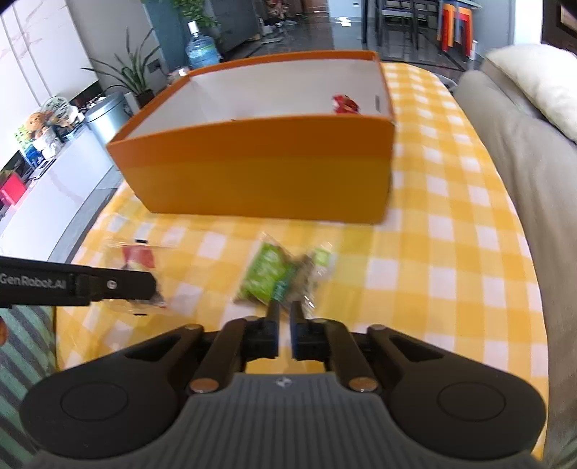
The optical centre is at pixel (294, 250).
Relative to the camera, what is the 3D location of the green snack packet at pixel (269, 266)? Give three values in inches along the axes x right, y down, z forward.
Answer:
(-0.5, 0.7, 8.6)
